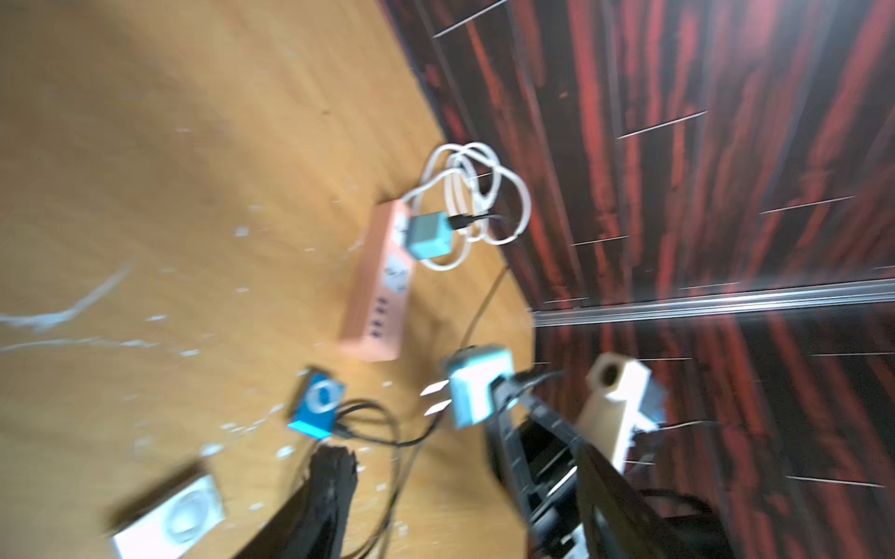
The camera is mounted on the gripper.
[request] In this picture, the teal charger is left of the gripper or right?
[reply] right
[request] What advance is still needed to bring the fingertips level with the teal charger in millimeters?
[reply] 83
